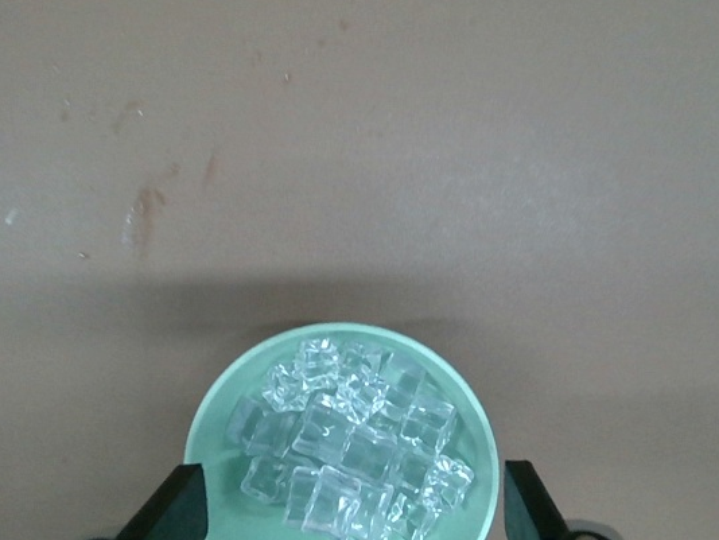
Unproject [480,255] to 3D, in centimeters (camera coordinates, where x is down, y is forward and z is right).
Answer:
(-0.8, 26.6, 6.2)

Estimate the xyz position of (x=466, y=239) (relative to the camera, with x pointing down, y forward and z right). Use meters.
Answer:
(-0.016, 0.266, 0.055)

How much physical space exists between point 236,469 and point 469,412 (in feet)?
0.377

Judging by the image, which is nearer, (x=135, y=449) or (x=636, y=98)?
(x=636, y=98)

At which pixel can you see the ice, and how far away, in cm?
[349,455], 25.0 cm

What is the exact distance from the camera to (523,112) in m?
0.262

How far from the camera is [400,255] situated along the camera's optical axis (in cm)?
26.9

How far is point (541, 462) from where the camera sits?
0.268 meters

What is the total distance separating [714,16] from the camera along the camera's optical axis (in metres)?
0.254

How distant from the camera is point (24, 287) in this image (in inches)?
11.03

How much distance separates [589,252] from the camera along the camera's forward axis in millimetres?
263

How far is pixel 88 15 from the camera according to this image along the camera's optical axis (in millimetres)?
273

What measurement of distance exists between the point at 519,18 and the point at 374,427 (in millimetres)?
216

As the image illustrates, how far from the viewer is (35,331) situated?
0.281 metres

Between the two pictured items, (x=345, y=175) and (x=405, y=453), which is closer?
(x=405, y=453)

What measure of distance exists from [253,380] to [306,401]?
28 millimetres

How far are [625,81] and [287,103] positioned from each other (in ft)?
0.564
